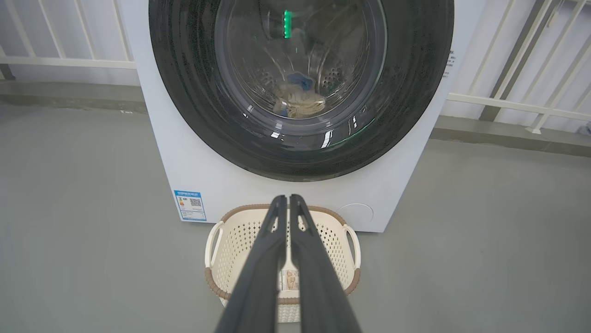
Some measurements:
Relative to the camera, the surface at (348, 144) sits at a depth of 44.5cm.
Relative to the camera, the surface at (461, 219) sits at a depth of 74.7cm.
Relative to the camera, the surface at (222, 247) sits at a depth of 47.7cm.
Relative to the camera, the surface at (390, 293) sits at a depth of 51.6cm.
